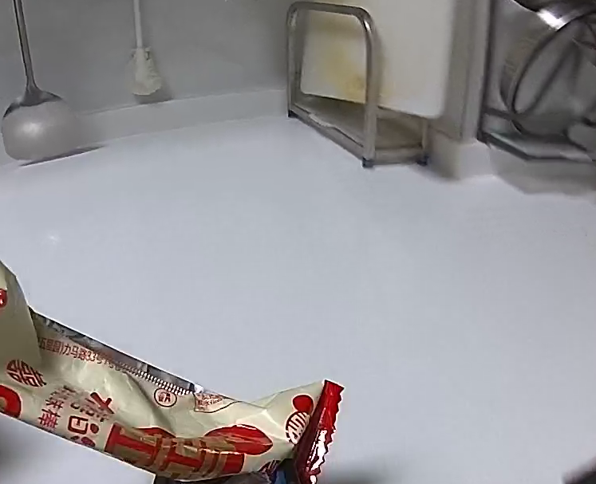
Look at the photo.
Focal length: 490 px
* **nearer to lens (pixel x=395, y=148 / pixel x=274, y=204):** Pixel x=274, y=204
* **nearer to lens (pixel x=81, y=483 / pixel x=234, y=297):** Pixel x=81, y=483
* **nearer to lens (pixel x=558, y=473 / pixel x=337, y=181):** Pixel x=558, y=473
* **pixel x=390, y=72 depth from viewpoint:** 45.6 centimeters
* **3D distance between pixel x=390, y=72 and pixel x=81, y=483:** 42.9 centimeters
